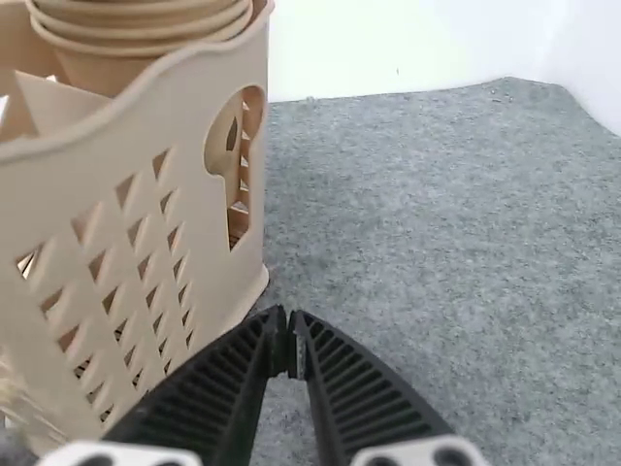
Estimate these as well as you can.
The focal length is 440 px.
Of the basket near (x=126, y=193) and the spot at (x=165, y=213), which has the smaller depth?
basket near (x=126, y=193)
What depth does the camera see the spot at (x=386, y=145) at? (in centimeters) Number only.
41.5
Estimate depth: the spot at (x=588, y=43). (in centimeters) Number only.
47.8
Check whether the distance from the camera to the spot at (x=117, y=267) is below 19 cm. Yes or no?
yes
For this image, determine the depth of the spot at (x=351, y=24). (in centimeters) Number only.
44.2
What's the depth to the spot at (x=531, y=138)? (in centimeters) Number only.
44.2
